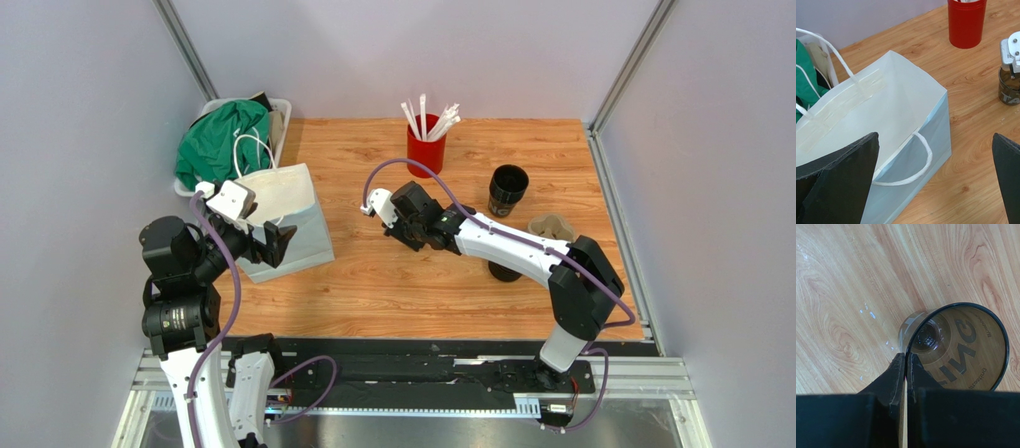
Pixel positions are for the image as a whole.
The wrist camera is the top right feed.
Left of the end effector or right of it, where's the white paper bag at pixel [874, 107]? Left.
